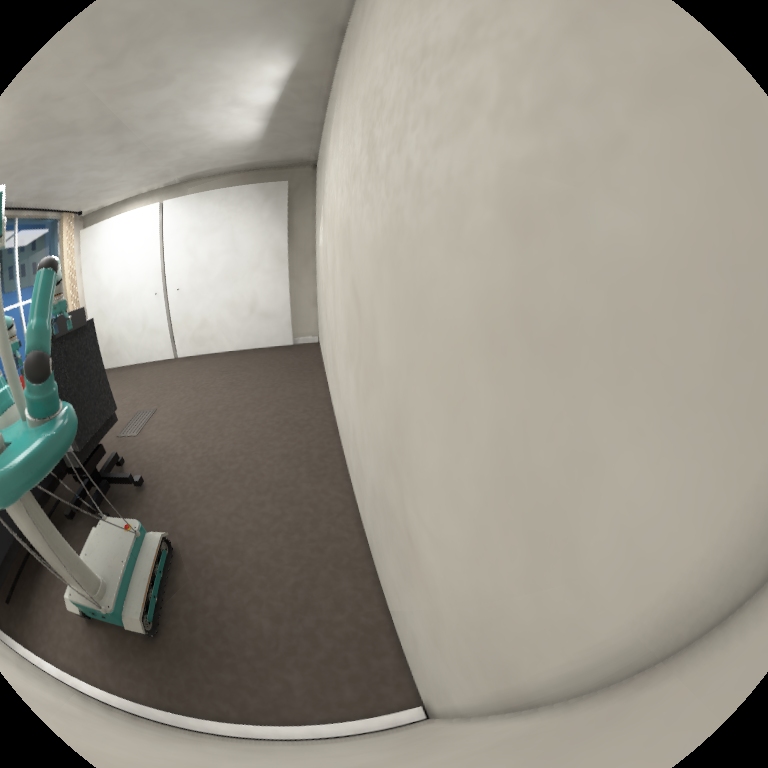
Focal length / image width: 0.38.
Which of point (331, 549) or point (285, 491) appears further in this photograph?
point (285, 491)

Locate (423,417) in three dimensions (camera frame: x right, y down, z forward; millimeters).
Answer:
(59, 50, 428)

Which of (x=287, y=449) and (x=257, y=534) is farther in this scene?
(x=287, y=449)

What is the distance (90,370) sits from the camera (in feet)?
3.28

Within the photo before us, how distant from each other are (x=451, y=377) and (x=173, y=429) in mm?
2534

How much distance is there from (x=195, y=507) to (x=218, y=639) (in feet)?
2.68

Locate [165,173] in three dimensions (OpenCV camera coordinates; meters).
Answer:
(-2.808, -2.705, 2.245)

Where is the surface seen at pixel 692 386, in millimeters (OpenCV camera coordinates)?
(142, 1, 78)

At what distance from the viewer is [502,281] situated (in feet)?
0.71

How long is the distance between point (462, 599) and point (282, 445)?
1.81m

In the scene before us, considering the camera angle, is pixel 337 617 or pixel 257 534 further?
pixel 257 534

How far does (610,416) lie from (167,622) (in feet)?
5.00

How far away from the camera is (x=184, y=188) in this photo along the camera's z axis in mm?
2794

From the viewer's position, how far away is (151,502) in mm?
1260

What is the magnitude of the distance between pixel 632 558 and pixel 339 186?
1.46 metres

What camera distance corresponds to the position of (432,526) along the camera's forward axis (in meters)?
0.42

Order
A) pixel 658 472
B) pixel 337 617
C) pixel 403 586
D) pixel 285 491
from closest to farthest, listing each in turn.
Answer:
pixel 658 472 → pixel 403 586 → pixel 337 617 → pixel 285 491

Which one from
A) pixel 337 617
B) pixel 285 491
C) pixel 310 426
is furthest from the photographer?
pixel 310 426

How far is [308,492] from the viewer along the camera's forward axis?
152.9 centimetres

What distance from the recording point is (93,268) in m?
2.60

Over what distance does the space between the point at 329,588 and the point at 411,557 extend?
0.71m

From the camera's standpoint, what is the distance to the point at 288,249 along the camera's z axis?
3661 millimetres

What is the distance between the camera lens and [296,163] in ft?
10.05
